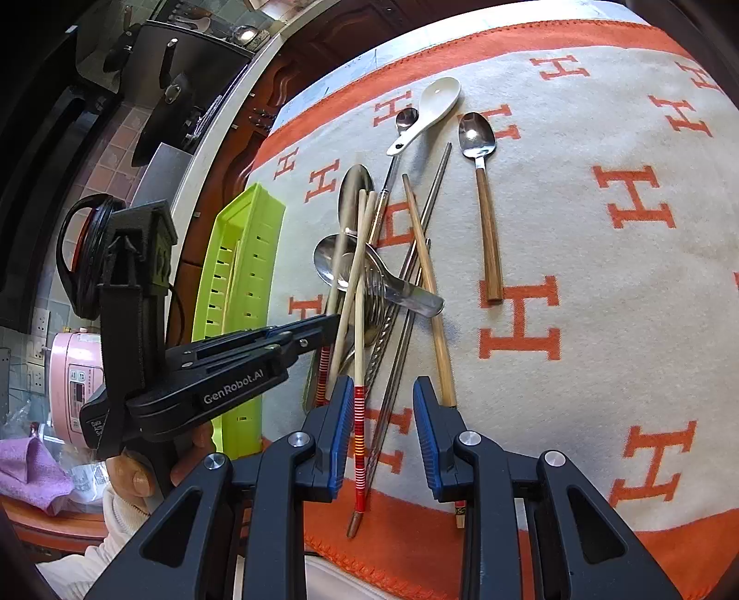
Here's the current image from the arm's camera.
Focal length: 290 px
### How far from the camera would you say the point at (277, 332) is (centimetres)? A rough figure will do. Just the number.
18

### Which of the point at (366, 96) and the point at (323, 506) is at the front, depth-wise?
point at (323, 506)

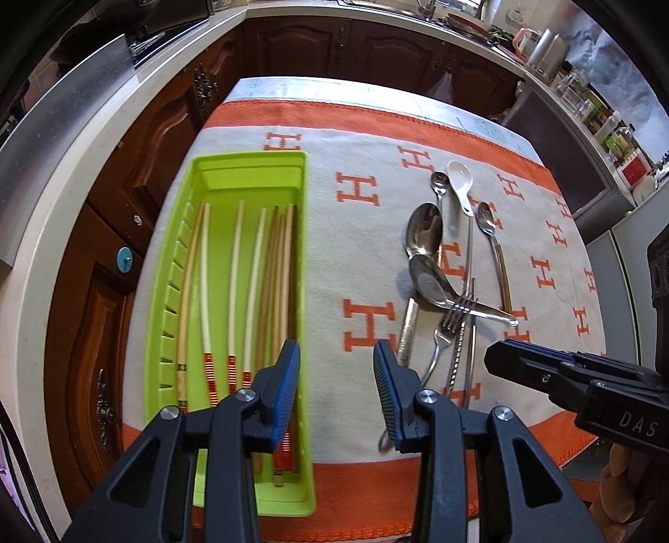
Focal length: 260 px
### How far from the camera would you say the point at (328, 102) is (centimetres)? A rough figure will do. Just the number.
33

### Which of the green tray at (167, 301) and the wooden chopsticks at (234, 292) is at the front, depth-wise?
green tray

